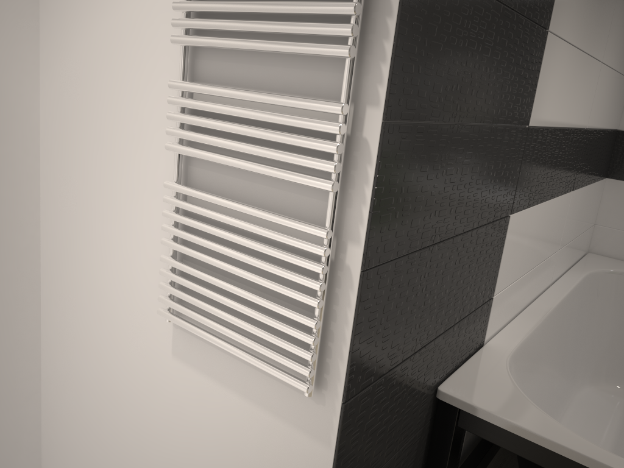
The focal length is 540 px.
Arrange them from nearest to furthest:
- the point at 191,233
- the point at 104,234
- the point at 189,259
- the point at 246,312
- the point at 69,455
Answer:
1. the point at 246,312
2. the point at 191,233
3. the point at 189,259
4. the point at 104,234
5. the point at 69,455

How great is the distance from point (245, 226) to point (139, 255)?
0.46 m

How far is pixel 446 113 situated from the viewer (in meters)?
1.15

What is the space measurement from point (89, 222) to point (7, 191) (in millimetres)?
298

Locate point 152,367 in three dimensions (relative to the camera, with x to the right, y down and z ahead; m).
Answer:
(-0.43, 0.41, 1.46)

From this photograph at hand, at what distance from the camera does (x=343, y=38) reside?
0.97 metres

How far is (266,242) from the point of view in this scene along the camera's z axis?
115 centimetres

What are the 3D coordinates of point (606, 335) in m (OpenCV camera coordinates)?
(1.61, 0.65, 2.95)

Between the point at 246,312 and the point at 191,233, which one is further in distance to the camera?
the point at 191,233

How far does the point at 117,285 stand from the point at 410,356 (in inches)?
32.3

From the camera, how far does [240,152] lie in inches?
43.3

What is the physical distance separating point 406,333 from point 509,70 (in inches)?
28.6

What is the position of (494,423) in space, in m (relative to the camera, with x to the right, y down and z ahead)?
(0.48, 0.54, 1.41)

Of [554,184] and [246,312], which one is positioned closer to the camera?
[246,312]

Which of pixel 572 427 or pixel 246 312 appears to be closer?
pixel 246 312

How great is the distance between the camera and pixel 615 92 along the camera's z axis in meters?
2.71

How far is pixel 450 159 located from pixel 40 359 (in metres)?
1.52

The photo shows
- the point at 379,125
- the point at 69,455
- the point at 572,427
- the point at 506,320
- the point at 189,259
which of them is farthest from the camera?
the point at 572,427

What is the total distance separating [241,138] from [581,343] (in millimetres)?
2458

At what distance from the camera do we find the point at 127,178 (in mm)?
1423

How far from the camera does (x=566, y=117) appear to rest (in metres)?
2.01

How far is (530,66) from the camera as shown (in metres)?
1.53

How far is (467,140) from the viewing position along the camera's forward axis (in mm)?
1274
